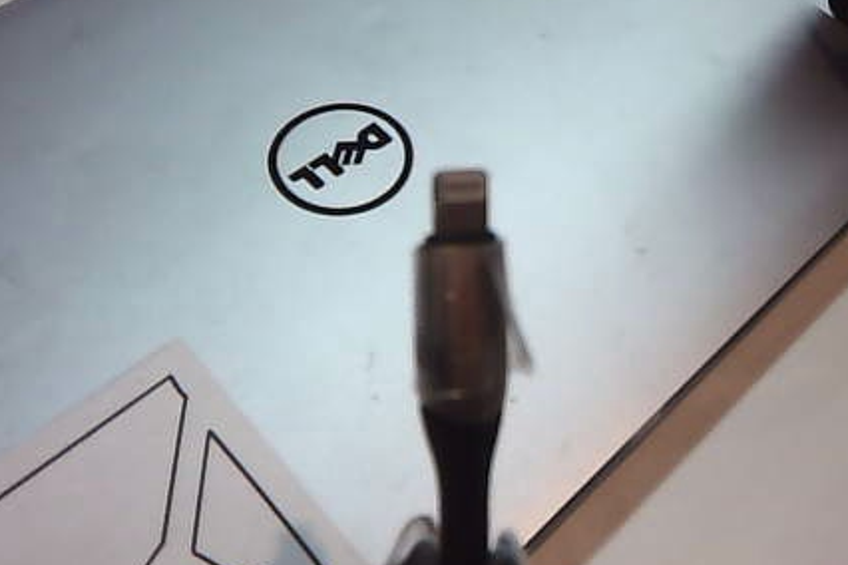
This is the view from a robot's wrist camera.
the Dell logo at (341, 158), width Just about 1.5 inches.
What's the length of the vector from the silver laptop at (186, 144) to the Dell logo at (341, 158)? Straight line: 1.7 inches.
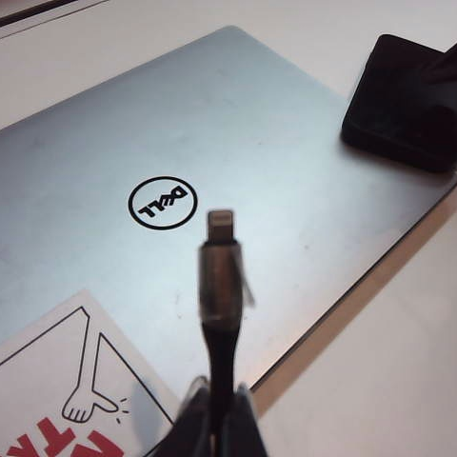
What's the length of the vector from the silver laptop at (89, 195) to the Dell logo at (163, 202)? Straight line: 1.7 inches.
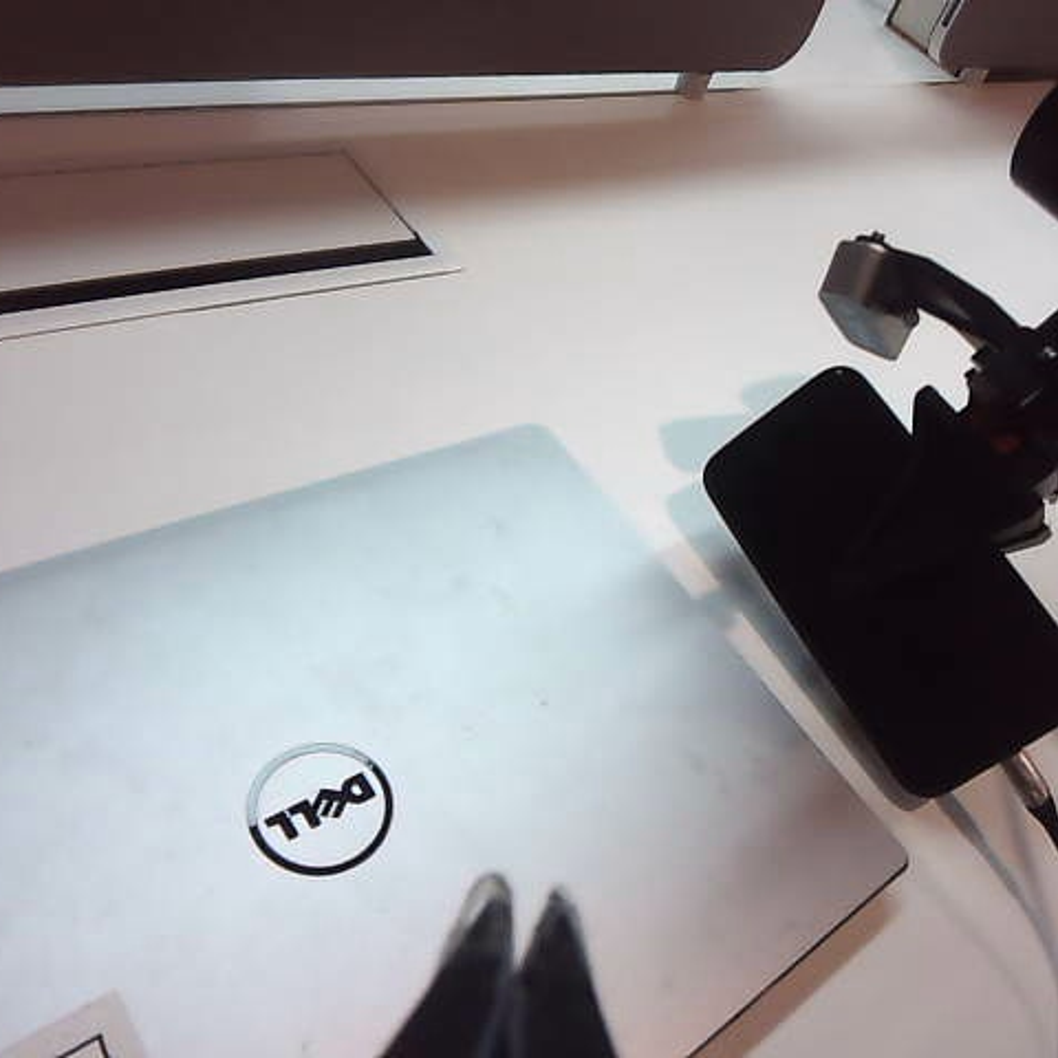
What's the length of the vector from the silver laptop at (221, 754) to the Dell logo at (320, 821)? Straight line: 1.4 inches.
